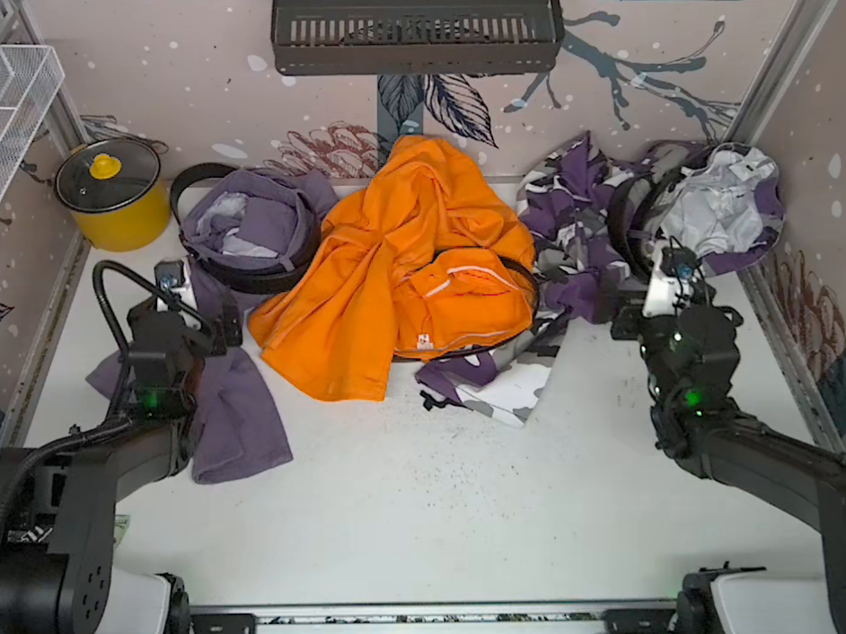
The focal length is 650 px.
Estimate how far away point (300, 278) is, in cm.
101.5
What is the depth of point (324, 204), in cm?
112.9
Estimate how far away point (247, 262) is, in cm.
101.1
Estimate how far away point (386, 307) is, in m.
0.979
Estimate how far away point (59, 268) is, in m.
1.172
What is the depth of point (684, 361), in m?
0.687
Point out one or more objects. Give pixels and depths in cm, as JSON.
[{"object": "black hanging basket", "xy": [345, 27], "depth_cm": 108.2}]
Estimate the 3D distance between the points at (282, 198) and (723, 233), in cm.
74.8
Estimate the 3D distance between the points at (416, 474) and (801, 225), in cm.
74.4
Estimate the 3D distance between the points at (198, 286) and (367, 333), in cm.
28.5
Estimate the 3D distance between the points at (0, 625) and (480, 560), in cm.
58.3
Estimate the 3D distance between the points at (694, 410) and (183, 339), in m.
0.564
